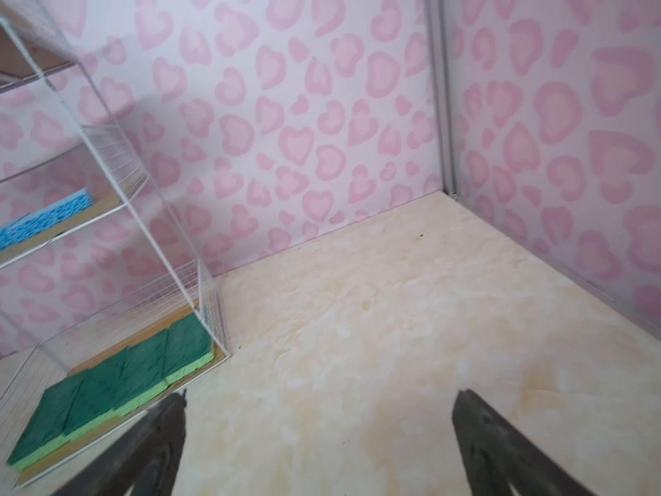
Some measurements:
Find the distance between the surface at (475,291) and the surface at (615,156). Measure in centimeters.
Estimated: 19.9 cm.
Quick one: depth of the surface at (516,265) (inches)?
15.5 in.
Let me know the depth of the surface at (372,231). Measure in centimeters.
Around 58.2 cm.
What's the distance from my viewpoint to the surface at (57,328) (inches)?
25.9 in from the camera.
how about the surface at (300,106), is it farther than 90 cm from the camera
No
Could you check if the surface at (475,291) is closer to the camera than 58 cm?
Yes
